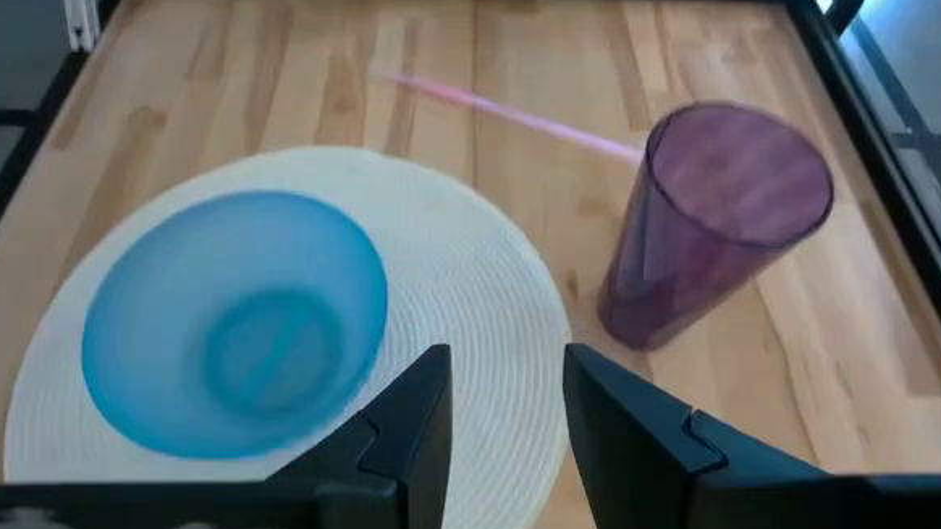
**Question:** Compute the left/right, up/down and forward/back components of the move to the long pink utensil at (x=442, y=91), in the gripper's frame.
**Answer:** 1.5 inches left; 2.0 inches up; 17.0 inches forward

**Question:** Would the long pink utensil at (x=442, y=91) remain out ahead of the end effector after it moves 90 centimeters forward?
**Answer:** no

